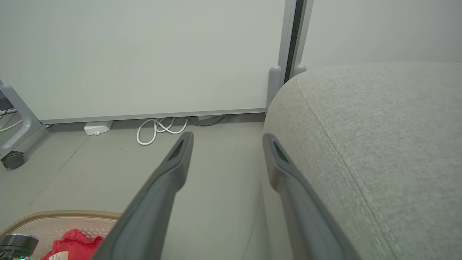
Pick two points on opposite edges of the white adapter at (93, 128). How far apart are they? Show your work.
Actual size ≈ 10.0 cm
Endpoints: (84, 129), (110, 127)
Size in pixels = sqrt((110 - 84)^2 + (129 - 127)^2) = 26 px
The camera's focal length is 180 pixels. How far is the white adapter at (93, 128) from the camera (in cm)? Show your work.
Depth = focal length * actual size / size in pixels = 180 * 10.0 / 26 = 69.2 cm
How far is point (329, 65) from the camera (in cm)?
57.1
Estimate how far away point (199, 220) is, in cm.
44.8
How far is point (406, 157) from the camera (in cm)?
12.9
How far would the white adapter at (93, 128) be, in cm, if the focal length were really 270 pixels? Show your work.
Depth = focal length * actual size / size in pixels = 270 * 10.0 / 26 = 103.8 cm
